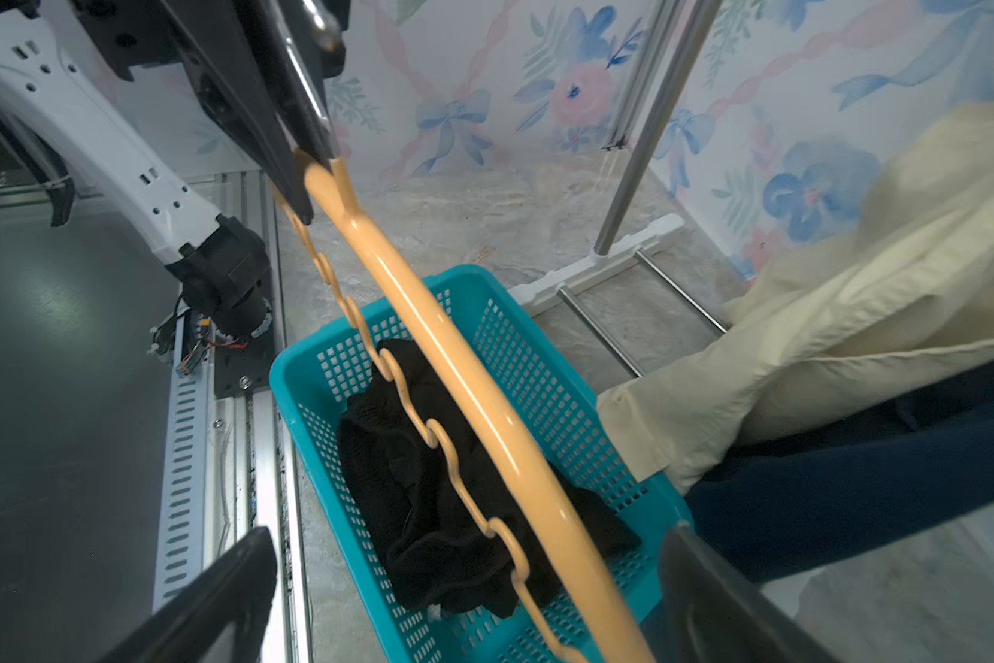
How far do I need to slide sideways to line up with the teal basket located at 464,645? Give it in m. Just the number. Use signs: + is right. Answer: -0.013
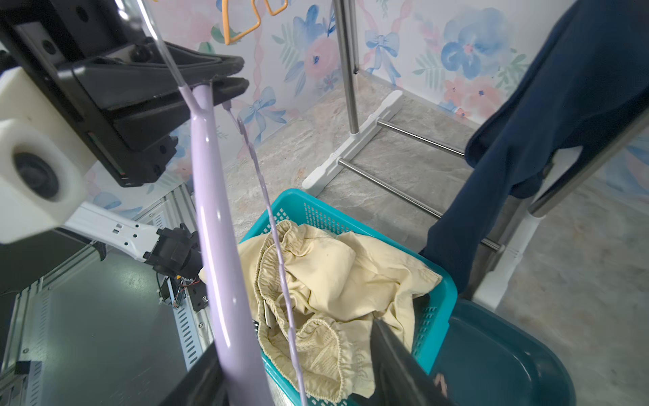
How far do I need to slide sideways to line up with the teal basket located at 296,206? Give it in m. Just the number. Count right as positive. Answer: -0.036
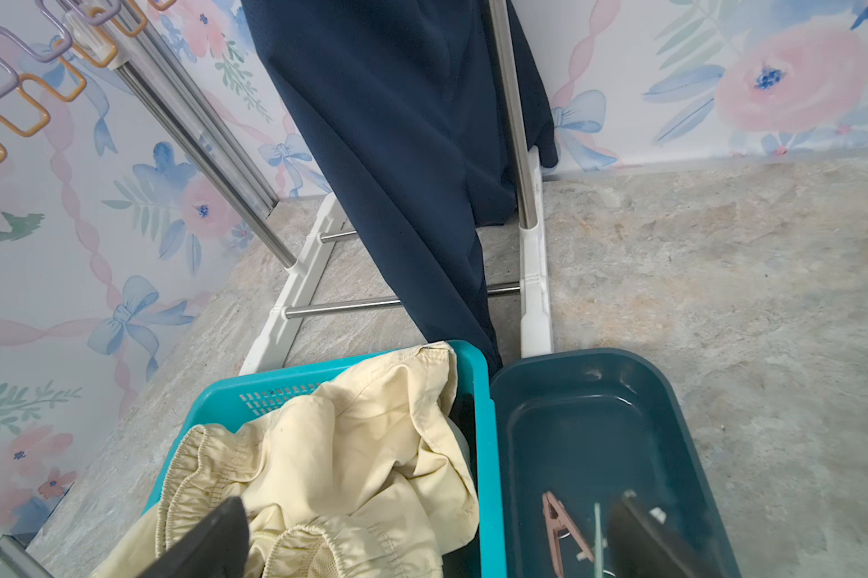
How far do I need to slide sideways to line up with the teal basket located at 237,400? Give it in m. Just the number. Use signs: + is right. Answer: -0.239
